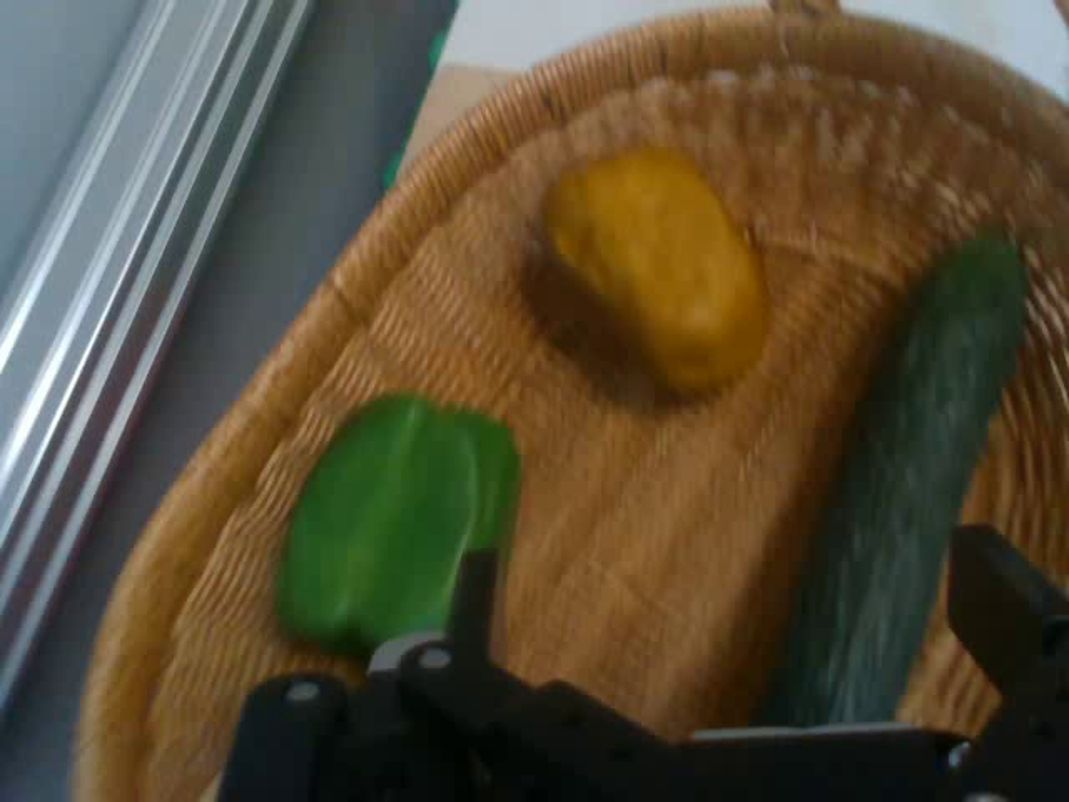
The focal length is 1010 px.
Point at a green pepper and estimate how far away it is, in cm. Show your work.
Pixel: (393, 520)
Edges: (368, 652), (432, 402)
Size in pixels = sqrt((432 - 368)^2 + (652 - 402)^2) = 258 px
Physical size: about 7.8 cm
Depth = focal length * physical size / size in pixels = 1010 * 7.8 / 258 = 30.5 cm
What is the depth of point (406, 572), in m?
0.30
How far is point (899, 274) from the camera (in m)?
0.34
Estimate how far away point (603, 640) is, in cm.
32.9
